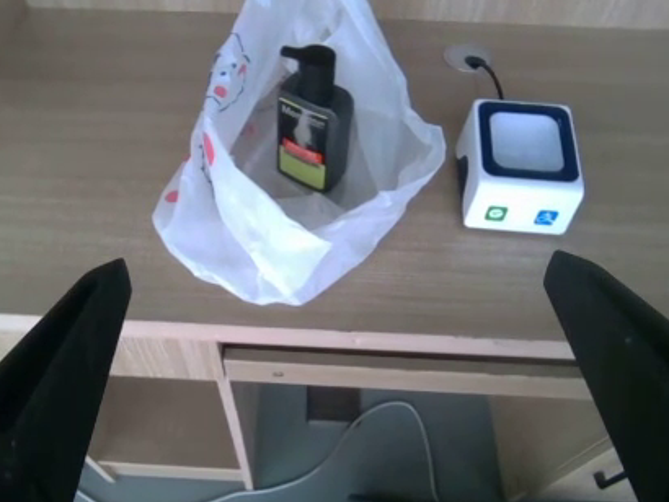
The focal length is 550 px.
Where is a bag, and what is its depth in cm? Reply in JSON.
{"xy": [270, 238], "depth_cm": 39.2}
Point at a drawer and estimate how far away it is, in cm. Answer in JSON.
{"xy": [149, 357], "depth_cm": 52.9}
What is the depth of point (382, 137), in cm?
53.7
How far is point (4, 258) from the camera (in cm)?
47.5
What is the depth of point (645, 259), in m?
0.482
